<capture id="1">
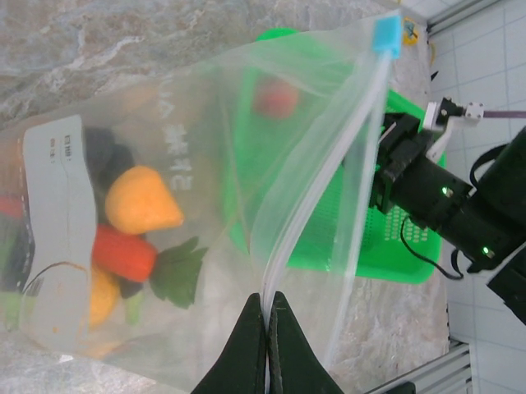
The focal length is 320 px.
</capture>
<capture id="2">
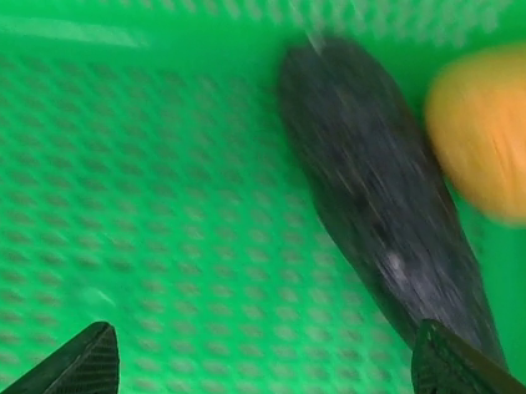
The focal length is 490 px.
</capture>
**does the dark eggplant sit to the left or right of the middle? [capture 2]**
right

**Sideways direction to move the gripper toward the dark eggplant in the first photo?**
left

